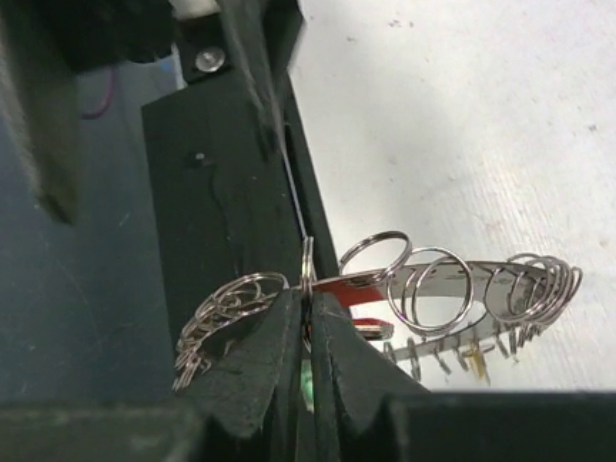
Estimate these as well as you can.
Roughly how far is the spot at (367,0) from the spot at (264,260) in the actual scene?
I'd say 0.268 m.
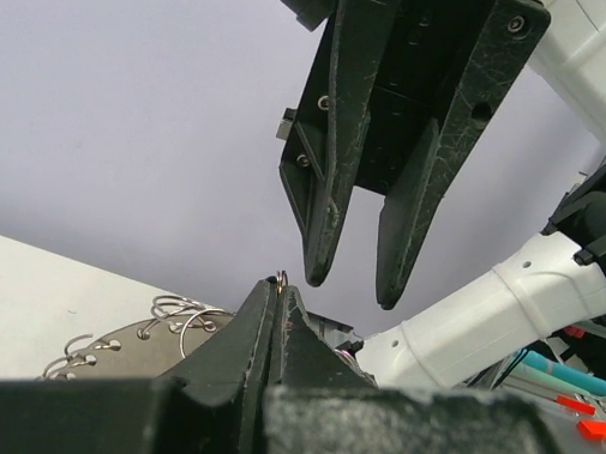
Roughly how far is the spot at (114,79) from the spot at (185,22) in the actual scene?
I'd say 0.121 m.
